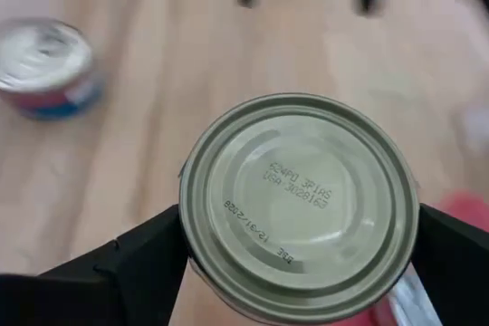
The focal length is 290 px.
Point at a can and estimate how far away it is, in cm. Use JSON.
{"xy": [298, 207], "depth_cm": 8.9}
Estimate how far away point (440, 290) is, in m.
0.083
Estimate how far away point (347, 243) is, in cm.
8.6
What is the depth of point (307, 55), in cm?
35.2
